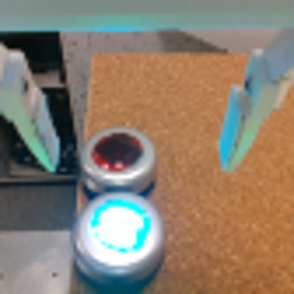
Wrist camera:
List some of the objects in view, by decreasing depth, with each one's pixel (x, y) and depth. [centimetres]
- silver button with red top: [117, 159], 30.5 cm
- silver push button light: [117, 236], 25.6 cm

